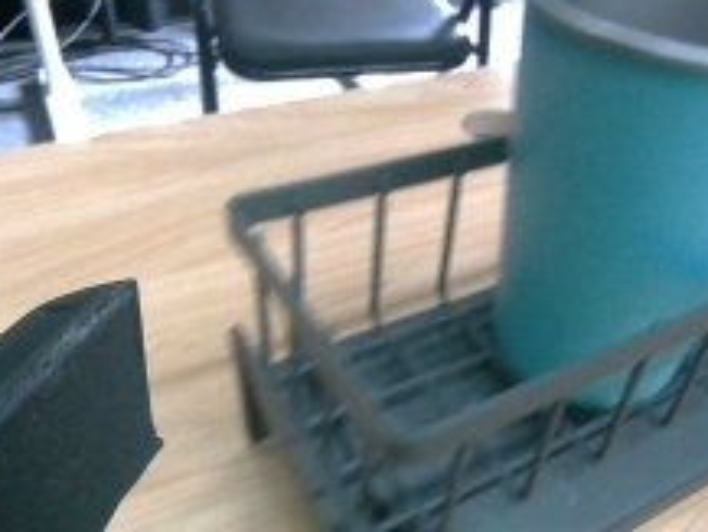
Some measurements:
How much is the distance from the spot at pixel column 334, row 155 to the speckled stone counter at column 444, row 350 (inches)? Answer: I don't see a speckled stone counter.
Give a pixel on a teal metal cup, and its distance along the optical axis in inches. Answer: column 667, row 164, 6.0 inches
